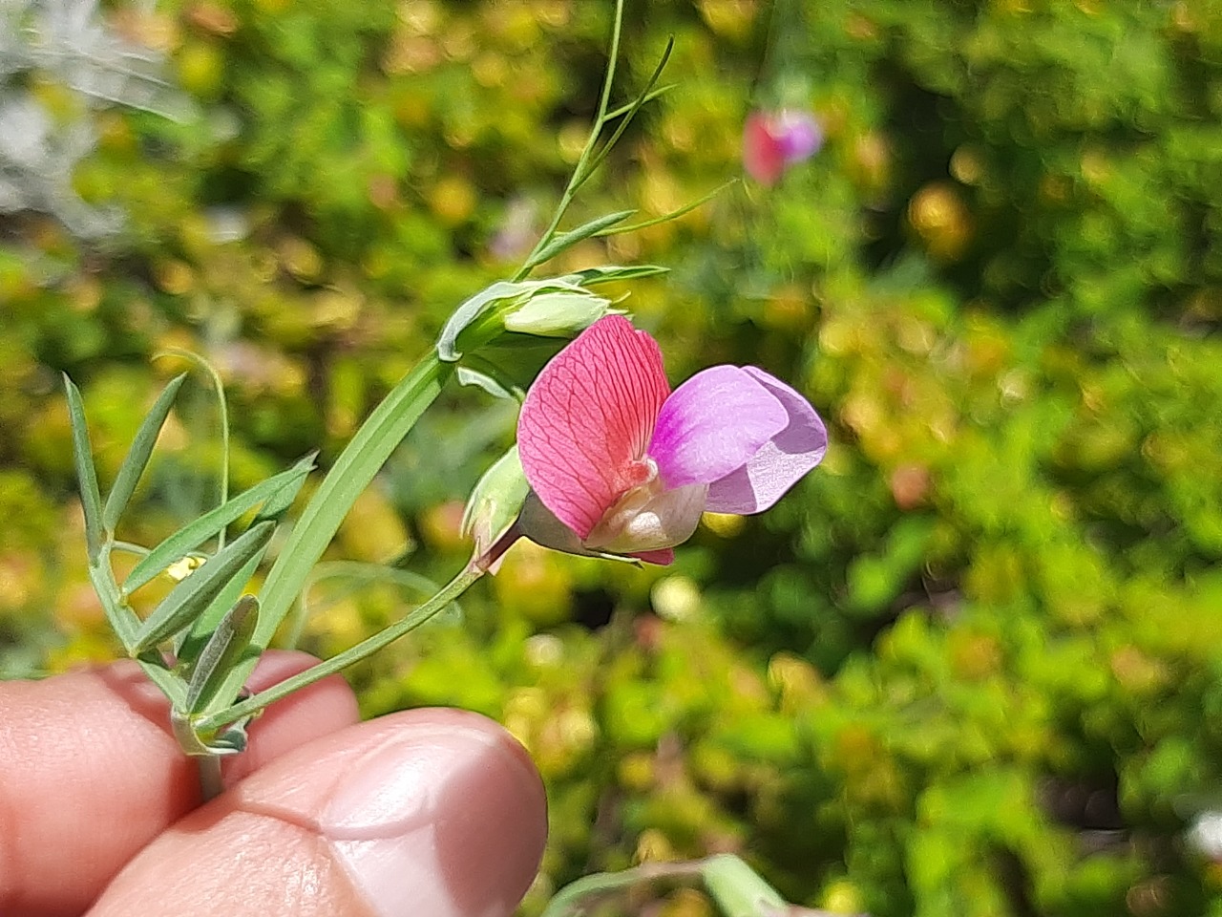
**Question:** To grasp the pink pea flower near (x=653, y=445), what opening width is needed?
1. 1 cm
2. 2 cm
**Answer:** 2

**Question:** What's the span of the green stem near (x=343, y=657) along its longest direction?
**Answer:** 2 cm.

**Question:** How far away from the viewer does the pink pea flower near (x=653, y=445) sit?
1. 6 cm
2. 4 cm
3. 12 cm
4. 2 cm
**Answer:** 3

